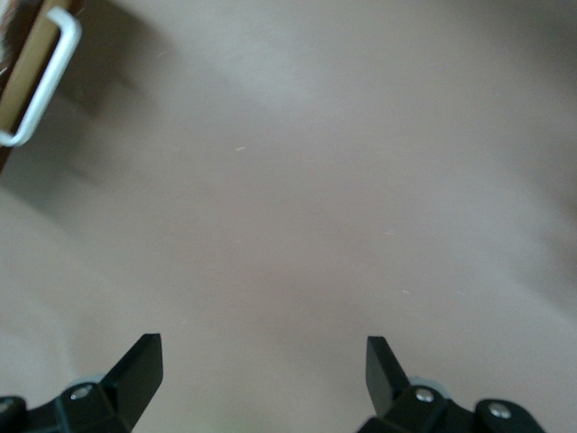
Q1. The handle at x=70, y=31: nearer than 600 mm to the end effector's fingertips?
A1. Yep.

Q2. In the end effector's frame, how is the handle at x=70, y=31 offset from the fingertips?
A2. 236 mm left, 243 mm up, 260 mm forward.

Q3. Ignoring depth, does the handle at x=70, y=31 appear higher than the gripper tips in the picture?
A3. Yep.

